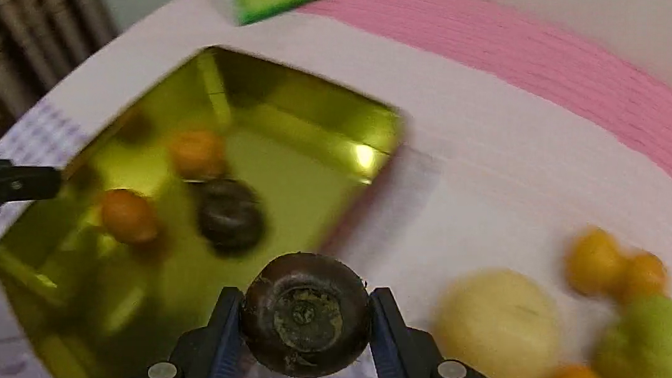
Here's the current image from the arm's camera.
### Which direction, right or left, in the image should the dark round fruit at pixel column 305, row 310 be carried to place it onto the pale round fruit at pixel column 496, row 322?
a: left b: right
b

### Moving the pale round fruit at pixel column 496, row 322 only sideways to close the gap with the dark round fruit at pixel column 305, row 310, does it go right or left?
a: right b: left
b

